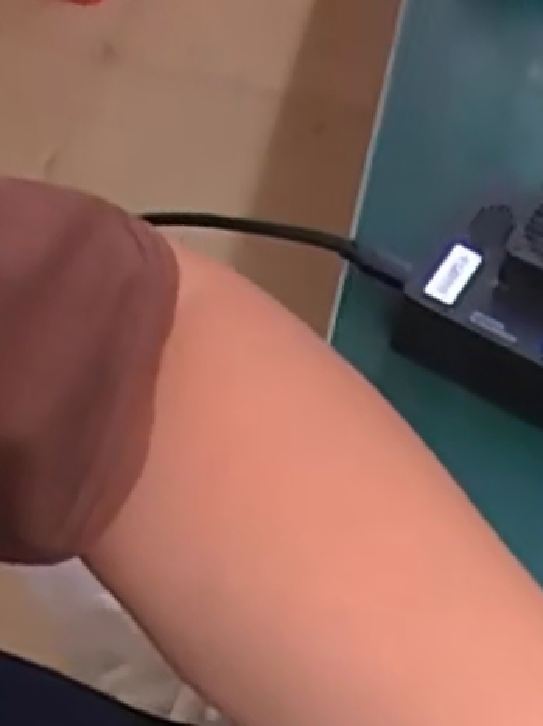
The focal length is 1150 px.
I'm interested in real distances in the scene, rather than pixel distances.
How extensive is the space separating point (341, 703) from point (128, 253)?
13.1 centimetres

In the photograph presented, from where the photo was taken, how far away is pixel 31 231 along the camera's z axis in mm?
303

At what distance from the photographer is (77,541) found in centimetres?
32.1

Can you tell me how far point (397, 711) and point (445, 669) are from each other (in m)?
0.01

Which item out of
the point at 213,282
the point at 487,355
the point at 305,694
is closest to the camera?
the point at 305,694

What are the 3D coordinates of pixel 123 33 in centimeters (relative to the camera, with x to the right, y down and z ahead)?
(-21.6, -47.8, 163.6)

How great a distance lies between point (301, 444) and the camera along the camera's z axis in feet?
1.00

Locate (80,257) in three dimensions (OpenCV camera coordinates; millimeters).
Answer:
(-51, -28, 309)

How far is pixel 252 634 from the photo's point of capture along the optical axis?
0.972 ft

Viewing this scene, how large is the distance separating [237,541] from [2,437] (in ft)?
0.21

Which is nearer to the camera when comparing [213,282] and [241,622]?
[241,622]

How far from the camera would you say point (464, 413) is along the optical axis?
410mm

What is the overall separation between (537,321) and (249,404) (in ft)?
0.39

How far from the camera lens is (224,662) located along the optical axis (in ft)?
1.02

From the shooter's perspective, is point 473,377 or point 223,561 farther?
point 473,377

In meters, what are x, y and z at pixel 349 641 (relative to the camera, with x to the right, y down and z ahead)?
(0.018, 0.064, 0.276)

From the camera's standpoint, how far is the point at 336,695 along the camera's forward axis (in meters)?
0.28

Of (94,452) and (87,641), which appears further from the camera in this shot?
(87,641)

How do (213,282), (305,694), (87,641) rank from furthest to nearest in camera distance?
(87,641)
(213,282)
(305,694)

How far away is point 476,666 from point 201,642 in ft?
0.26

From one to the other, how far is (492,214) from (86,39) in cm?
132.5

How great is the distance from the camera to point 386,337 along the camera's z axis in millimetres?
418

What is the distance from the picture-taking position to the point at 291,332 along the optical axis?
0.34 metres
